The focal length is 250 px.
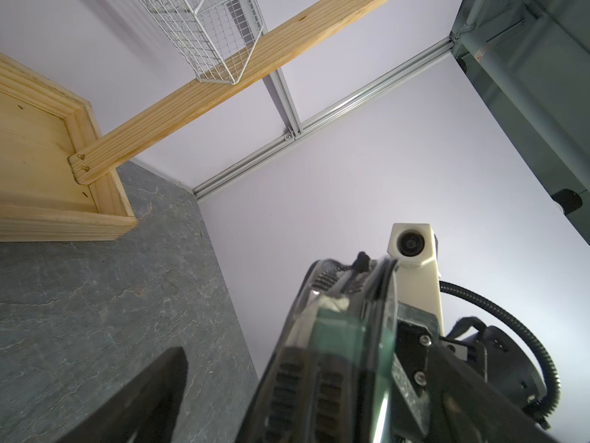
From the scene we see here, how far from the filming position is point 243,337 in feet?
2.26

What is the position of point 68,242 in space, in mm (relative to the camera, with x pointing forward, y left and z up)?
(357, 320, -27)

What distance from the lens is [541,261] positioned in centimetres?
64.4

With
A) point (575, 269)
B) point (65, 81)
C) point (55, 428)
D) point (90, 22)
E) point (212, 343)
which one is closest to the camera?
point (55, 428)

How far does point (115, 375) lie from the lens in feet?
1.10

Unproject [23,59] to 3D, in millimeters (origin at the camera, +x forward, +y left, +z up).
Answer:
(376, 406, 226)

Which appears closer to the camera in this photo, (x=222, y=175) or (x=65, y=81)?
(x=65, y=81)

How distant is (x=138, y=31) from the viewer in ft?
1.38

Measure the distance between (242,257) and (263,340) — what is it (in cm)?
23.1

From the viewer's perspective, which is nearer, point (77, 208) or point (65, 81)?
point (77, 208)

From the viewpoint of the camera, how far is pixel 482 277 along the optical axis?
2.175 ft

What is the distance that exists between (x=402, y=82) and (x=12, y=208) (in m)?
0.94

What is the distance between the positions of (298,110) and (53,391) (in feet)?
2.37

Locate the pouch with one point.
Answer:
[326, 364]

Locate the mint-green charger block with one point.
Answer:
[342,337]

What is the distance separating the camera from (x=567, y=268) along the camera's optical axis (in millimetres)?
631

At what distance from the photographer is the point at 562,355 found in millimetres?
596

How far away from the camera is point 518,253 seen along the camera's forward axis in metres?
0.66

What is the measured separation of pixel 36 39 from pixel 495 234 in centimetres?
102.4
